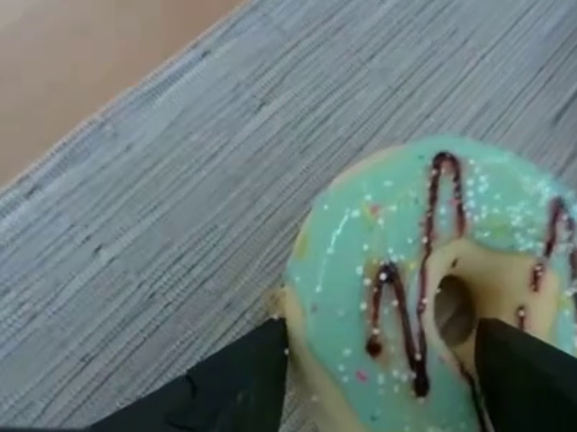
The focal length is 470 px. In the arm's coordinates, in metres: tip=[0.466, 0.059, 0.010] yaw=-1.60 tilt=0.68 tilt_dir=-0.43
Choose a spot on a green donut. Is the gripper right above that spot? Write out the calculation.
Green donut: pixel (454, 303)
Where the gripper would land: (371, 340)
Error right in the picture: about 0.020 m
Error up in the picture: about 0.009 m
Picture right, in the arm's axes = (cos(yaw), sin(yaw)) = (cos(-1.60), sin(-1.60)) = (-0.029, -1.000)
Picture up, in the arm's axes = (-sin(yaw), cos(yaw)) = (1.000, -0.029)
Move = error right * picture right + error up * picture up = 0.020 * (-0.029, -1.000) + 0.009 * (1.000, -0.029) = (0.008, -0.020) m
New position = tip + move = (0.466, 0.059) + (0.008, -0.020) = (0.474, 0.039) m
Length of the move = sqrt(0.008^2 + (-0.020)^2) = 0.022 m
Lined up (within 0.02 m)? 0.022 >= 0.02, so no
